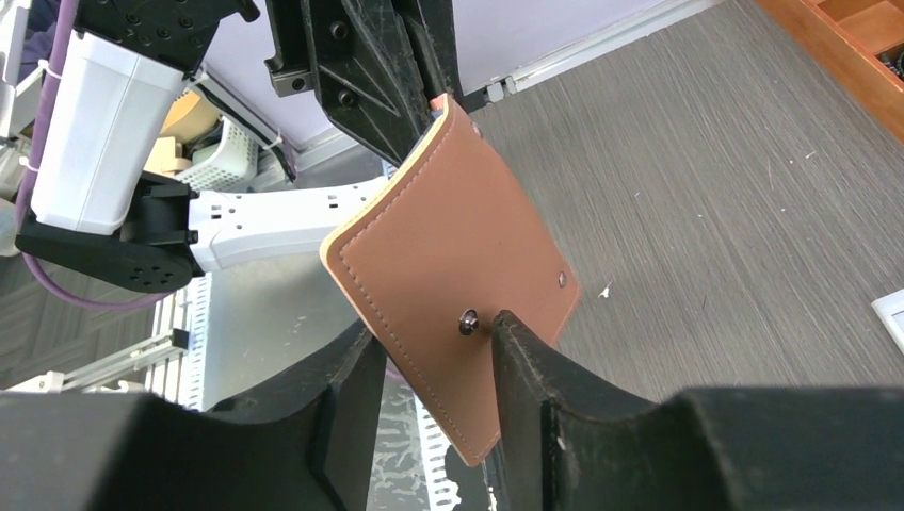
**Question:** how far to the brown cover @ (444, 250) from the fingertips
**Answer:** approx 3.2 centimeters

